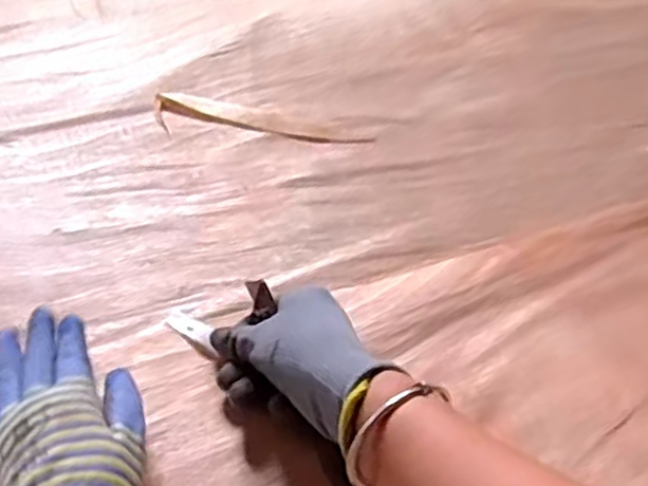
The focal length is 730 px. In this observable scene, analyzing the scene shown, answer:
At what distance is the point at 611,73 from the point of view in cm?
73.7

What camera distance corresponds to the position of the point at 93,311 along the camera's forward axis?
1.598 ft

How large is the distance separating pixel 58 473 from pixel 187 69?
406 millimetres

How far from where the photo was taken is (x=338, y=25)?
0.735 meters

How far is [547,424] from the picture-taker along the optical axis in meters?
0.495

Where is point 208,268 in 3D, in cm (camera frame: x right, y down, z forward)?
(-8.5, 1.9, 52.4)

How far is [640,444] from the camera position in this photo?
19.48 inches

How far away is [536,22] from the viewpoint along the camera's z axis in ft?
2.511

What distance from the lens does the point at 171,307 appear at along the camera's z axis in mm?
499

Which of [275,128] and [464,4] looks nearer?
[275,128]

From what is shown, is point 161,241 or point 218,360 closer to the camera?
point 218,360

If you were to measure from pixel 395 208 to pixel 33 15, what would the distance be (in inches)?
15.67

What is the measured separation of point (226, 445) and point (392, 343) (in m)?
0.139

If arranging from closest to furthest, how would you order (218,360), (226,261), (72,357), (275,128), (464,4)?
(72,357) < (218,360) < (226,261) < (275,128) < (464,4)

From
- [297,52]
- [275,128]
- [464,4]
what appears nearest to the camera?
[275,128]

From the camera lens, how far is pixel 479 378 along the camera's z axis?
0.508 metres

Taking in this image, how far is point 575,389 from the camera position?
51.5cm

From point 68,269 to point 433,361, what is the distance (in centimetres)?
26.6

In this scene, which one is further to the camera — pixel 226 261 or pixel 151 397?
pixel 226 261

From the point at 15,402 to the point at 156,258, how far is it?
0.160 meters

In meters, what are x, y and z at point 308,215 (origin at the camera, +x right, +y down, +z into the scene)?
(-0.014, -0.021, 0.578)

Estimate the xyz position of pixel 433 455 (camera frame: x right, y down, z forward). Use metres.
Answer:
(0.048, 0.096, 0.330)

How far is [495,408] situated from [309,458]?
134 millimetres
